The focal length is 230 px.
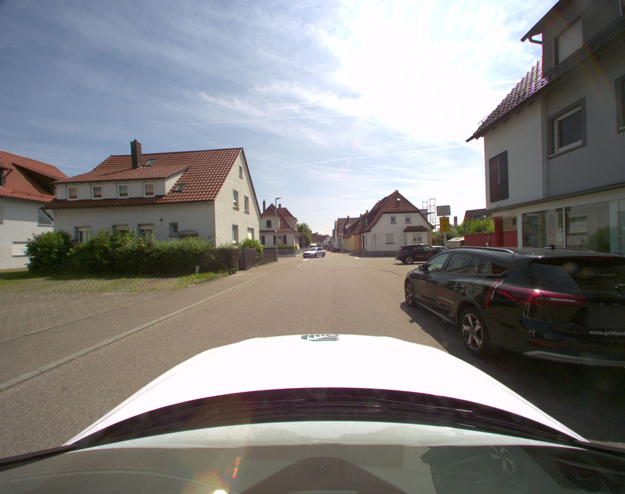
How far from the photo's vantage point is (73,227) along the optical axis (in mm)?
15503

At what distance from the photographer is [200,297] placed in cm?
722

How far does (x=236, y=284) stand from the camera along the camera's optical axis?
9.73 m

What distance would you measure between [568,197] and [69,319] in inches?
554

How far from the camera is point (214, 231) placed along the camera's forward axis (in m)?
14.9

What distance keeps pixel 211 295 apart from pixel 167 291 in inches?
70.7

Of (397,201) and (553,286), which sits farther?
(397,201)

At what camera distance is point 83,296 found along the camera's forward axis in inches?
299

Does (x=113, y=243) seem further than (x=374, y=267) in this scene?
No

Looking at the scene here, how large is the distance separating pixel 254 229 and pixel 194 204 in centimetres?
779

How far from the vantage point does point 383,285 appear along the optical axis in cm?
913

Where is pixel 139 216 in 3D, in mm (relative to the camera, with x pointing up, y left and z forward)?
(1858, 11479, 15181)

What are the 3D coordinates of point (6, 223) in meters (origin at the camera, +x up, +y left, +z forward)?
(1.80, 25.88, 19.48)

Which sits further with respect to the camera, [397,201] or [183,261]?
[397,201]

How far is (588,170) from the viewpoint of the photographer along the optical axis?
7128 millimetres

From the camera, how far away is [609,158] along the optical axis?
660cm

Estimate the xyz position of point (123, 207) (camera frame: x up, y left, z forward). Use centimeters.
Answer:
(246, 1251, 1513)

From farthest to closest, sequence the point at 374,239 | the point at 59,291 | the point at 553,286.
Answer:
the point at 374,239 → the point at 59,291 → the point at 553,286

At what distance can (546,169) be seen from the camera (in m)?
8.46

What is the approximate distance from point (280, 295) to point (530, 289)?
6201mm

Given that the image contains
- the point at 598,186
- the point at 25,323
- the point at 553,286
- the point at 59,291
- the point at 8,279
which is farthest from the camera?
the point at 8,279

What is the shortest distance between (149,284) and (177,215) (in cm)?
655

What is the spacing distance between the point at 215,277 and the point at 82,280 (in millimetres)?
6708
